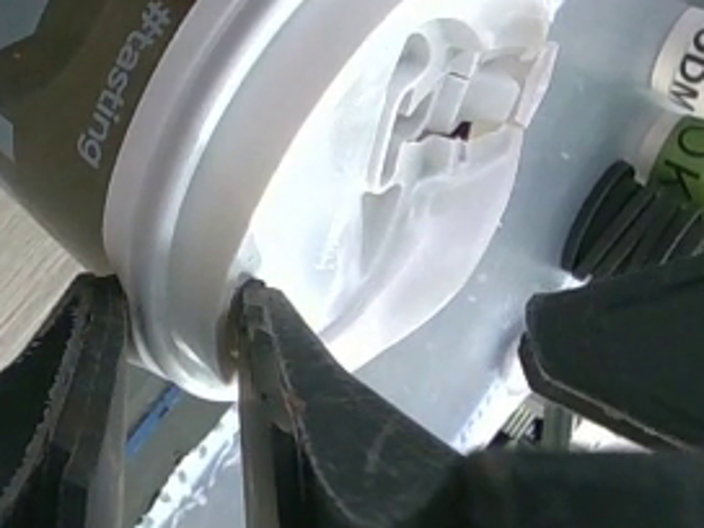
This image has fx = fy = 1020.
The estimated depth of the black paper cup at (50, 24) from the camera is 13.8cm.
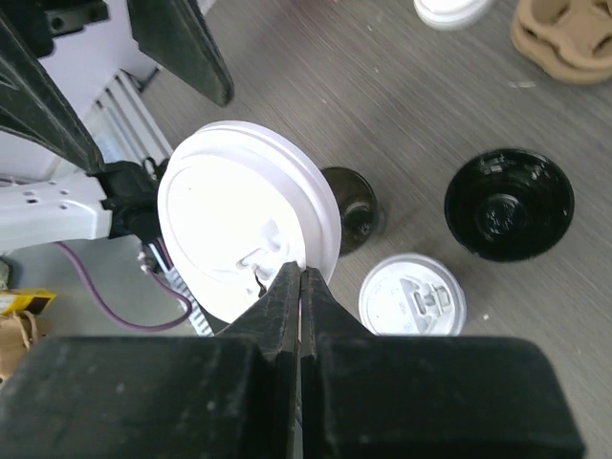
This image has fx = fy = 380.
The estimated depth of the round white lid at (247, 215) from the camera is 14.4cm.
